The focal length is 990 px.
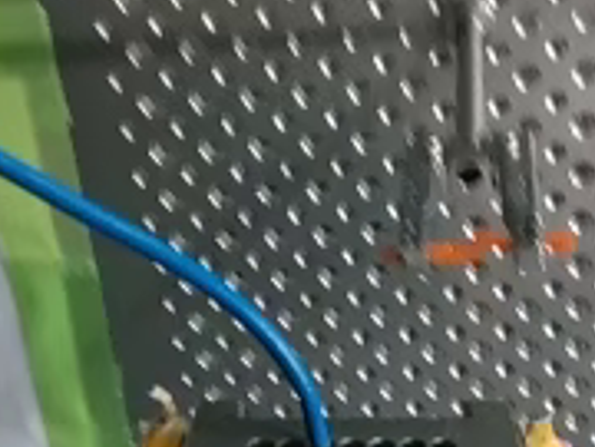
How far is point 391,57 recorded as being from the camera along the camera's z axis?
0.366 m

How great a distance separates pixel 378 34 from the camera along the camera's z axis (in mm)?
359

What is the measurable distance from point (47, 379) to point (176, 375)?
6.1 centimetres

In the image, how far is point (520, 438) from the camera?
0.390 feet

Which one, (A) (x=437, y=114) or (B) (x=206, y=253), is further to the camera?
(B) (x=206, y=253)

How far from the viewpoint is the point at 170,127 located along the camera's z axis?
1.271 feet

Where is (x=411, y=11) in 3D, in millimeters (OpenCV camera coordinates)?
(40, -73, 354)

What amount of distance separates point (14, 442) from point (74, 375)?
0.192 feet

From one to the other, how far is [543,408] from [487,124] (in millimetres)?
135

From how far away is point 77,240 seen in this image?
0.417m

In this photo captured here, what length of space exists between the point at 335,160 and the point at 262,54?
0.048 m

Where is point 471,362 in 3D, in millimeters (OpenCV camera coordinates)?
(74, 59, 420)

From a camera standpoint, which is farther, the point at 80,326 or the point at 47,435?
the point at 47,435

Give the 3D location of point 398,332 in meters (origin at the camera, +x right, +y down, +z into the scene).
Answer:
(0.043, 0.046, 0.418)

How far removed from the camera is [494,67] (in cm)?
35.9

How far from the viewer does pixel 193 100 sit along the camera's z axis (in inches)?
15.07

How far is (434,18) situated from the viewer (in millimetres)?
354

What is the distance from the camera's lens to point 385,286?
407 mm

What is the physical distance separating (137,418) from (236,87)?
0.172 meters

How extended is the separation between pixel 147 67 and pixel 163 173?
0.140 ft

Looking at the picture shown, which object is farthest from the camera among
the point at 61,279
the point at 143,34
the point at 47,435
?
the point at 47,435

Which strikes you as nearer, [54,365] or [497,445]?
[497,445]

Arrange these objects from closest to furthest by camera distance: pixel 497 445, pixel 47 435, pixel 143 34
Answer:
1. pixel 497 445
2. pixel 143 34
3. pixel 47 435
